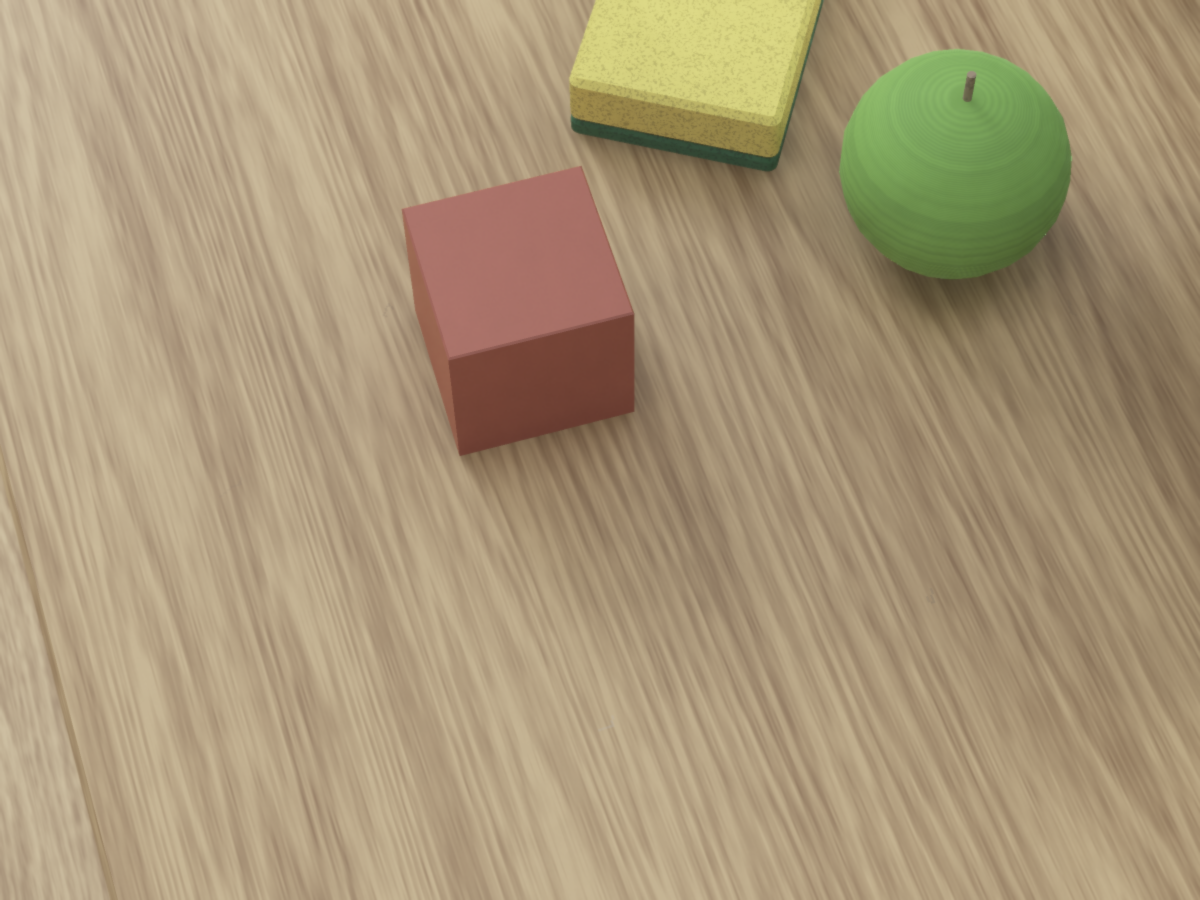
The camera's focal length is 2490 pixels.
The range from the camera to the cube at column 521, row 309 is 0.65 m.
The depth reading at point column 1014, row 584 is 0.66 m.
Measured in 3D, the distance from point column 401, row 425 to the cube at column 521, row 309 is 0.06 m.
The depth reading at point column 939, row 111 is 0.67 m.
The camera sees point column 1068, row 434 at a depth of 0.68 m.
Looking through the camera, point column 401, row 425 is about 0.69 m away.
